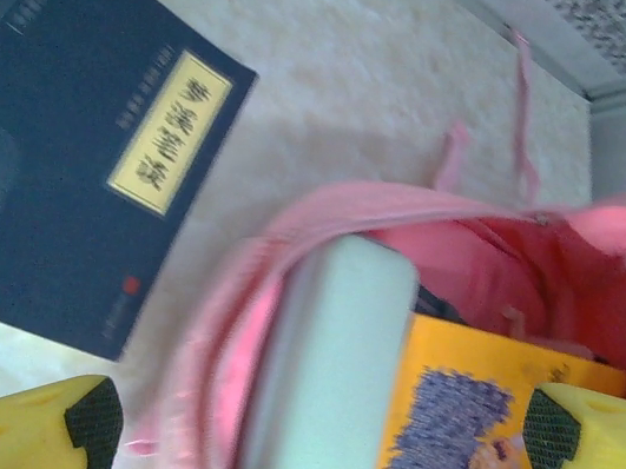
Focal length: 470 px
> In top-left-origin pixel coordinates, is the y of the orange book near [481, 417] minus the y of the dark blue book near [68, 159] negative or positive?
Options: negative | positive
positive
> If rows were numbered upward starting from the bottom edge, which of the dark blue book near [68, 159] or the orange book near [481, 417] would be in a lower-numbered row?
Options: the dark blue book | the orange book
the orange book
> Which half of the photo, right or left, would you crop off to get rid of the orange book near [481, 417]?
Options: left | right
right
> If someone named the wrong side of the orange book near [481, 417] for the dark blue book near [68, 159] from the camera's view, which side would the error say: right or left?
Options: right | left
right
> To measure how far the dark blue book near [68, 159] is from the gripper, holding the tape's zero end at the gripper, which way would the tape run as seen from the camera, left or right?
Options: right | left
left
